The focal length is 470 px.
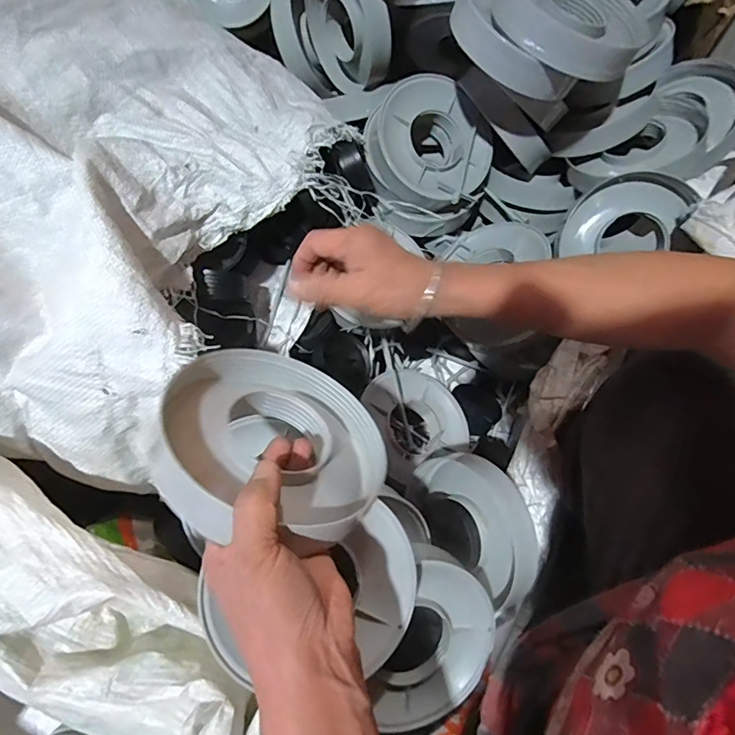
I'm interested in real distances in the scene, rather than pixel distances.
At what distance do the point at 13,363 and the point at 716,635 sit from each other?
1.602 feet

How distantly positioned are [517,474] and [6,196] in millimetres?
544

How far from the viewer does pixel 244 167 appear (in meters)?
0.483

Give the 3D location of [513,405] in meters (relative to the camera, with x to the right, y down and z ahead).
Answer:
(0.211, 0.055, 0.678)

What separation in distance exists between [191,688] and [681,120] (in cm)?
80.3

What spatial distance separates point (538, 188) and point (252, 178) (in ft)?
1.303

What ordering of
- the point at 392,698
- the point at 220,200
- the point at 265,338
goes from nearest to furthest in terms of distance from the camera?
the point at 392,698
the point at 220,200
the point at 265,338

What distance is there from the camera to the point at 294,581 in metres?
0.236

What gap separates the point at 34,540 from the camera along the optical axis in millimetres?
343

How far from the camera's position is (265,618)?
226mm

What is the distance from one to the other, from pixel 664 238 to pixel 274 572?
0.535 meters

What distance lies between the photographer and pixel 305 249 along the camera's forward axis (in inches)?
14.43

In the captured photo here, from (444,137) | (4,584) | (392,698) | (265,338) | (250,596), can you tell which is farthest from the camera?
(444,137)

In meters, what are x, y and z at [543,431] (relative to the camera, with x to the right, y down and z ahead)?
(0.190, 0.069, 0.509)

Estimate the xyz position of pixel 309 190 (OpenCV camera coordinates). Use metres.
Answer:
(-0.061, -0.188, 0.501)

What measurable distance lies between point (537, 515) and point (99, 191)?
51.5 cm

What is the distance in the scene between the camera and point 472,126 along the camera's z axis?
0.621 meters

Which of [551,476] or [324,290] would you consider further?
[551,476]

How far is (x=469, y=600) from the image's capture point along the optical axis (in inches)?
16.56

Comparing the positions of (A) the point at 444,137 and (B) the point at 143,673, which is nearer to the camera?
(B) the point at 143,673

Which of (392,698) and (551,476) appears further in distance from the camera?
(551,476)

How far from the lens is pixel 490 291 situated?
1.141 ft

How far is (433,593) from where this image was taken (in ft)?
1.372
